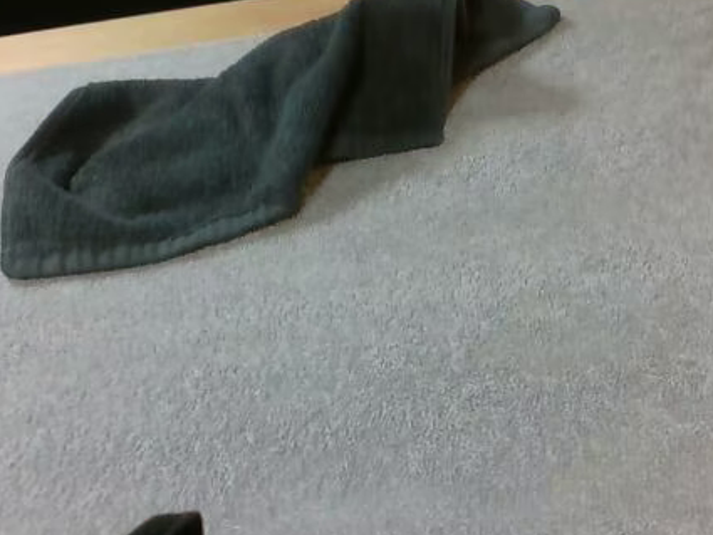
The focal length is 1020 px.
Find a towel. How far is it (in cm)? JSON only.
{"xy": [143, 171], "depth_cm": 57.8}
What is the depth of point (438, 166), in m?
0.565
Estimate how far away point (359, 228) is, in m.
0.540
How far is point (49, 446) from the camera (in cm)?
46.8
